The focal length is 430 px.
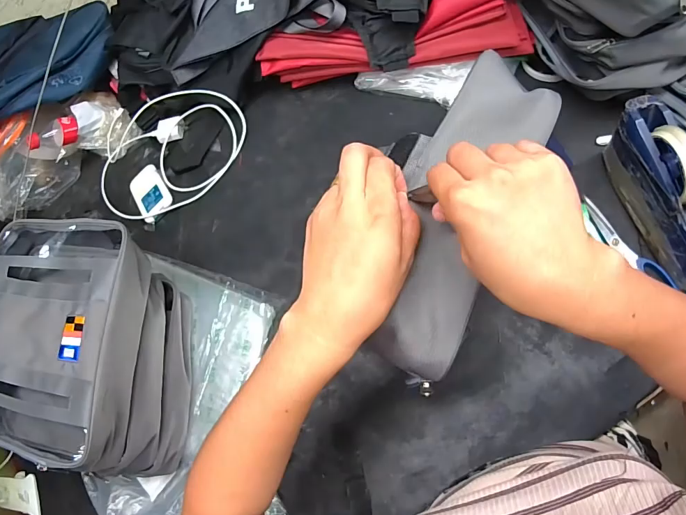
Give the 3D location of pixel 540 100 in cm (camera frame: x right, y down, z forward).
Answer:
(15.3, -12.5, 29.5)

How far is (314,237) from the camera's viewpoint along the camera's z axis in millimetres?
272

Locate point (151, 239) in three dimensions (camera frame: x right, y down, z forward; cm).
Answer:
(-32.2, -3.3, 67.1)

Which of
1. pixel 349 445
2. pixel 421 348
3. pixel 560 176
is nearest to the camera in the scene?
pixel 560 176

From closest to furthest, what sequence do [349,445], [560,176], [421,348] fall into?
1. [560,176]
2. [421,348]
3. [349,445]

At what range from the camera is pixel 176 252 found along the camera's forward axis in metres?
0.635

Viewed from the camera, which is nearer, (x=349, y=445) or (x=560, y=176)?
(x=560, y=176)

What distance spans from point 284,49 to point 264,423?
530mm

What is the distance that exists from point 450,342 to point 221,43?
577 millimetres

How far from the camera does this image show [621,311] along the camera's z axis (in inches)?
7.73

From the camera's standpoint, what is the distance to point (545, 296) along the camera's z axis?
0.201 metres

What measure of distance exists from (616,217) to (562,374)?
8.12 inches

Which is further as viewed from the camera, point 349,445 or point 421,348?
point 349,445

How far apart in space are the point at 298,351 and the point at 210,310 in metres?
0.339

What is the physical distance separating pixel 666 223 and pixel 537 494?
0.334 metres

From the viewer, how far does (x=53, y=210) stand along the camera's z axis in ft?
2.645

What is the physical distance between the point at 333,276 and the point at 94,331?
0.917ft

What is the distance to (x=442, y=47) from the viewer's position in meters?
0.538

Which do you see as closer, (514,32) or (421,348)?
(421,348)

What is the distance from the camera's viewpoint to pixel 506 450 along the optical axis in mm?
408

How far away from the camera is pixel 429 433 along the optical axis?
0.441m

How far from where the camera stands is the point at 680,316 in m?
0.202

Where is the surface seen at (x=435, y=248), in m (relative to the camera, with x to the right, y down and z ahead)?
(0.063, -0.006, 0.289)
